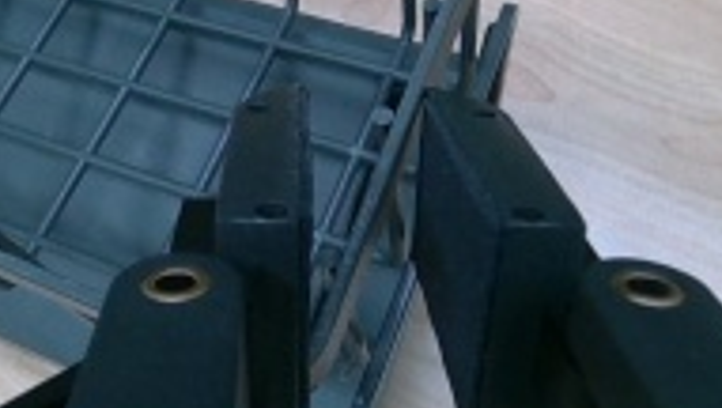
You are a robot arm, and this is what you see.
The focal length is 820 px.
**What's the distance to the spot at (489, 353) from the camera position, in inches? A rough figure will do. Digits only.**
3

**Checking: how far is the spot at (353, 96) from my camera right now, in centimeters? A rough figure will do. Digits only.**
19

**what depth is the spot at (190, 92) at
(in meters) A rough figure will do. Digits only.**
0.20

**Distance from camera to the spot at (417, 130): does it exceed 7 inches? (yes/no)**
No

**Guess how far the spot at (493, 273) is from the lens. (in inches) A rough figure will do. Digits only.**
3

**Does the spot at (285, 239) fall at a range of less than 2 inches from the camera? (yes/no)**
No

